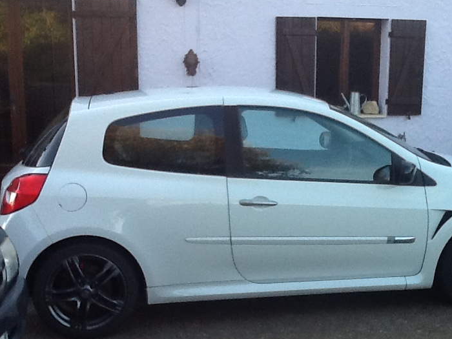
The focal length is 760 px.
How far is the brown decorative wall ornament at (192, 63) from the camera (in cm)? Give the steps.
Endpoints: (187, 52), (195, 75)
Physical size ~ 29.0 cm
Size in the image = sqrt((195 - 187)**2 + (75 - 52)**2) = 24 px
Distance from the camera = focal length * physical size / size in the image = 760 * 29.0 / 24 = 918.3 cm
